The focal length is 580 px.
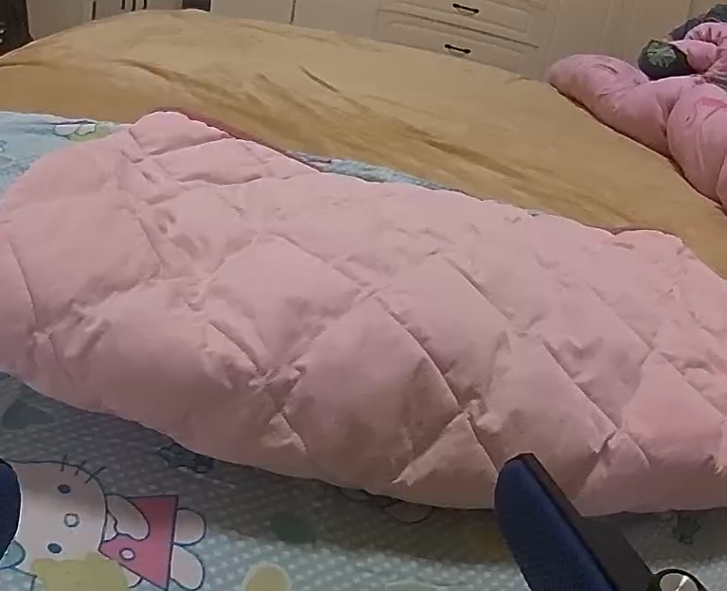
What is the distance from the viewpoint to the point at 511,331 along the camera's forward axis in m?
0.323

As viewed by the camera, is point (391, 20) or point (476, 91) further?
point (391, 20)

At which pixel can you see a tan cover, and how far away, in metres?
(350,98), 1.015 metres

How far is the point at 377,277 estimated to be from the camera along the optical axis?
31.8 centimetres

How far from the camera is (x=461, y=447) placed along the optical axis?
282 millimetres

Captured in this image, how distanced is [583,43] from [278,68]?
6.945 feet

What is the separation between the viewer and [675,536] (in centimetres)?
32.9

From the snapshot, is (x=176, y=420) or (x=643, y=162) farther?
(x=643, y=162)

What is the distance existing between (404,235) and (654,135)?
52.90 inches

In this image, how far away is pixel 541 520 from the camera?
0.325 ft

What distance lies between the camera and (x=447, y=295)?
0.325 meters

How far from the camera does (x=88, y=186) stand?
30.2 centimetres

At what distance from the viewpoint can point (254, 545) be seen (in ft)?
0.885

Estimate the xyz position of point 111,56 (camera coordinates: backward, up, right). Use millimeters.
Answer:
(-996, 475, -475)

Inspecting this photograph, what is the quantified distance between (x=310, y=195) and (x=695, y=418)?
0.288m

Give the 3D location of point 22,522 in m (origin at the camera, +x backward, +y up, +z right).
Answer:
(-0.236, -0.114, -0.164)

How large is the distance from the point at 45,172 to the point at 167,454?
0.176m

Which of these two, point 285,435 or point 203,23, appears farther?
point 203,23

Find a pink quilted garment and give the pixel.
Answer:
(350, 326)
